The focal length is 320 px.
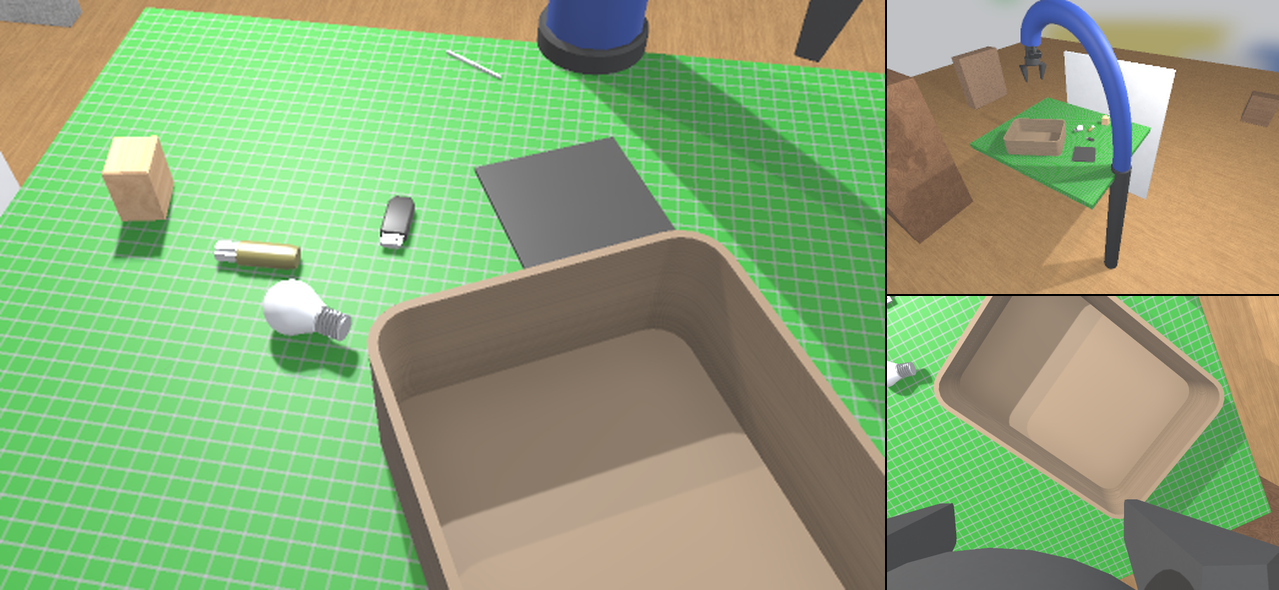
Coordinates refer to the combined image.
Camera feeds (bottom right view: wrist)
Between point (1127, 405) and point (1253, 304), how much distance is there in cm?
112.3

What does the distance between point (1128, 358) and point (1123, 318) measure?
0.07m

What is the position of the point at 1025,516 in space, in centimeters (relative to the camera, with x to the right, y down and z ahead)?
(-8.5, 10.8, 46.7)

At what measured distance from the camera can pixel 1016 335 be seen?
0.40m

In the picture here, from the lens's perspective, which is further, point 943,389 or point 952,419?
point 952,419

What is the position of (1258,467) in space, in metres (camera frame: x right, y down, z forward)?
(0.768, 0.106, 1.438)

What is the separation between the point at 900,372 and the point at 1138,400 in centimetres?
30.3

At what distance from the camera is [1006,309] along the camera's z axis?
1.282 feet

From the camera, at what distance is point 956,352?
32.2cm

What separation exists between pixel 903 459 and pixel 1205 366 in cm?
43.1

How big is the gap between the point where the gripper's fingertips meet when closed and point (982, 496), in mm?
354

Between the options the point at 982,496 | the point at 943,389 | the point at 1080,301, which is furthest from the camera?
the point at 982,496

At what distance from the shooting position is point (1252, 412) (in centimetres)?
137.0

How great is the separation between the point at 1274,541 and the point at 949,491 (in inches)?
41.27

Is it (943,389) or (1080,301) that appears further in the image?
(1080,301)

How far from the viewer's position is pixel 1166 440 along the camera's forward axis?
423mm

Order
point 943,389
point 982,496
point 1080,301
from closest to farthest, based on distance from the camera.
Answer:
point 943,389
point 1080,301
point 982,496

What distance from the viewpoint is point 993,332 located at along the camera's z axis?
0.40 m

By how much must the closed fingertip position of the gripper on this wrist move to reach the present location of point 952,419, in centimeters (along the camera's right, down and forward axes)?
(-15.9, -6.2, 29.6)

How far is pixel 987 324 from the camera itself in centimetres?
36.4

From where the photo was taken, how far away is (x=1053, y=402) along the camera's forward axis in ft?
1.40

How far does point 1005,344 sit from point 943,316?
0.269 ft

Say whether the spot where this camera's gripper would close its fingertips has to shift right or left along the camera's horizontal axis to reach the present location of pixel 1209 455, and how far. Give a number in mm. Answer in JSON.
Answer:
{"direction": "right", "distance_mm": 198}

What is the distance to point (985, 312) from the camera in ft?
1.07

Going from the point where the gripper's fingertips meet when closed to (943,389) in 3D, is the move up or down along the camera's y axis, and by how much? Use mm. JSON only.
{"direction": "up", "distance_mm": 89}

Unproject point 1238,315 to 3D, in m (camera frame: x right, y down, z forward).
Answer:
(0.599, -0.494, 1.264)
